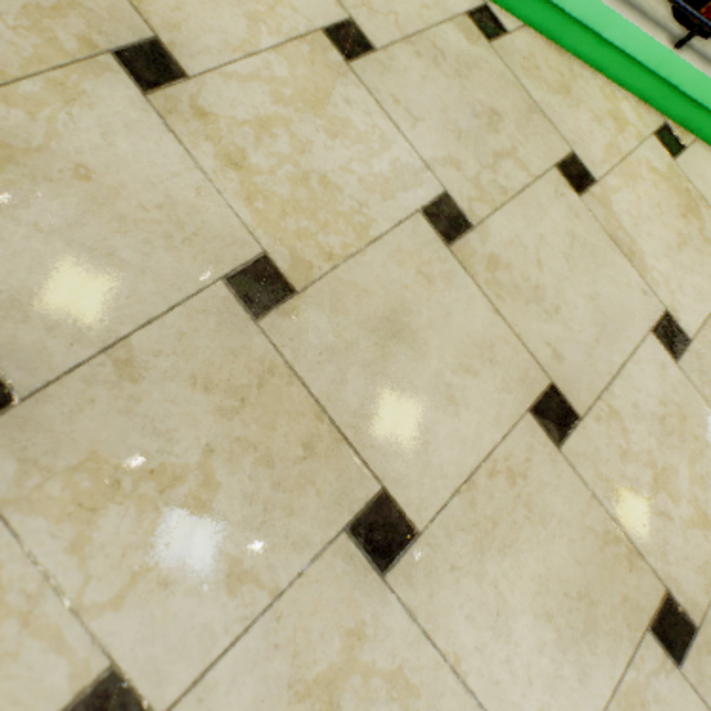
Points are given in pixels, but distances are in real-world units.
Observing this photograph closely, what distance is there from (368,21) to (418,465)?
957 millimetres

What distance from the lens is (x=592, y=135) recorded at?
1.52 m

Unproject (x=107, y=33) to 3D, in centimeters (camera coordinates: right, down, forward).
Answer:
(-43, -56, 101)

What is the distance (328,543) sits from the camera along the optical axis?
930 mm

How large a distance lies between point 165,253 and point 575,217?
942 millimetres

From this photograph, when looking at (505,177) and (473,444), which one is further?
(505,177)

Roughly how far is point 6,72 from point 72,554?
28.6 inches

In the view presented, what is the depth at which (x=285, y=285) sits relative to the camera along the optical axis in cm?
102

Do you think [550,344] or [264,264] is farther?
[550,344]

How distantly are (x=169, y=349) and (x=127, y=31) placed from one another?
1.92ft

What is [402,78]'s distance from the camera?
4.22 ft

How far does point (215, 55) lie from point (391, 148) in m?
0.38

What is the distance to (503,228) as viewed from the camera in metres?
1.28

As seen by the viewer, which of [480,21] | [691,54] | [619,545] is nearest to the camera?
[619,545]

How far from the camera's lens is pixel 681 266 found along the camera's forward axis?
152 cm

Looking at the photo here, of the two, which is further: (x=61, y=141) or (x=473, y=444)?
(x=473, y=444)

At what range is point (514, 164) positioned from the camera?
1360 mm

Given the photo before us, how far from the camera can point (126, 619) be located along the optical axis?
790 mm

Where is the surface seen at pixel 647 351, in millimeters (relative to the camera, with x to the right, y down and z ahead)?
(655, -13, 1365)

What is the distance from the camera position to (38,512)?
2.56 ft

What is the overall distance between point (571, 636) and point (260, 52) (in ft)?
3.94

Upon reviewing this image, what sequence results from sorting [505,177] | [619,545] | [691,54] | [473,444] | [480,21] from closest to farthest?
[473,444]
[619,545]
[505,177]
[480,21]
[691,54]

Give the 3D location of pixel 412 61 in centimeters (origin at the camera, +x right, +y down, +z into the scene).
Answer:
(13, -66, 131)
